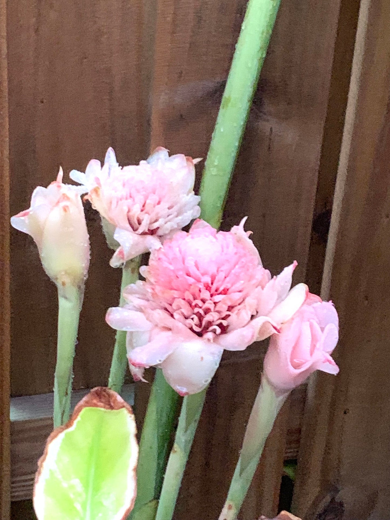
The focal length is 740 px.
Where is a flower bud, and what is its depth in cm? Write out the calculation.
Location: (57, 231)
Endpoints: (47, 187), (72, 284)
Size in the image = √((72 − 47)² + (284 − 187)²) = 100 px
Real size ≈ 7.0 cm
Distance = focal length × real size / size in the image = 740 × 7.0 / 100 = 51.8 cm
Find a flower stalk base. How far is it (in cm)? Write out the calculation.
Location: (65, 349)
Endpoints: (58, 426), (70, 284)
Size in the image = √((70 − 58)² + (426 − 284)²) = 143 px
Real size ≈ 10.5 cm
Distance = focal length × real size / size in the image = 740 × 10.5 / 143 = 54.3 cm
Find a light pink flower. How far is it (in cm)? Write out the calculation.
Location: (203, 305)
Endpoints: (128, 349), (295, 263)
Size in the image = √((295 − 128)² + (349 − 263)²) = 188 px
Real size ≈ 12.4 cm
Distance = focal length × real size / size in the image = 740 × 12.4 / 188 = 48.8 cm
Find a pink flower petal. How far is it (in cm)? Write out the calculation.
Location: (154, 350)
Endpoints: (131, 363), (177, 337)
Size in the image = √((177 − 131)² + (363 − 337)²) = 53 px
Real size ≈ 3.4 cm
Distance = focal length × real size / size in the image = 740 × 3.4 / 53 = 47.5 cm
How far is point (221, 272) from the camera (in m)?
0.49
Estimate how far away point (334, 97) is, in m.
0.78
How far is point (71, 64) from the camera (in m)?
0.69
